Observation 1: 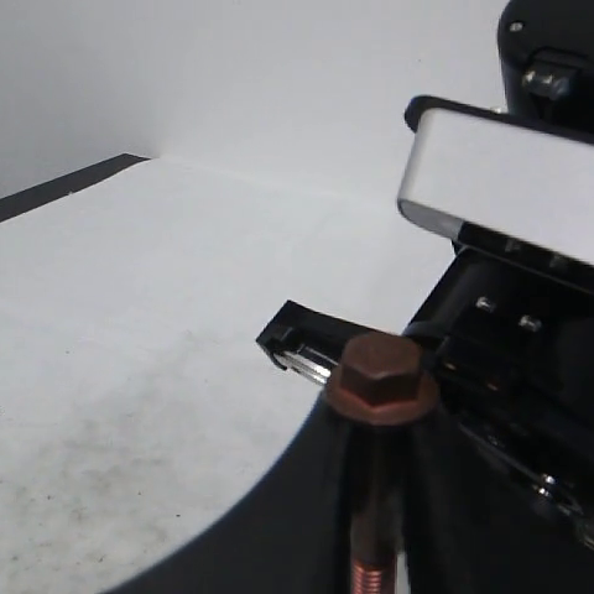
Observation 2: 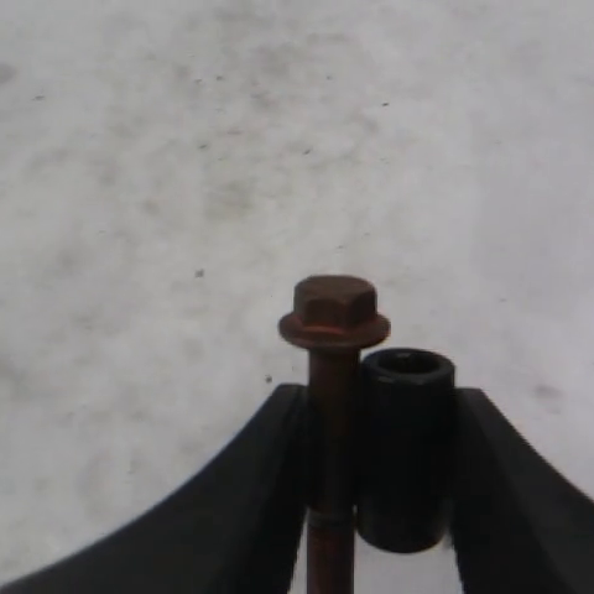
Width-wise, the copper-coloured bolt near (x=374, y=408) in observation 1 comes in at 2.0 cm.
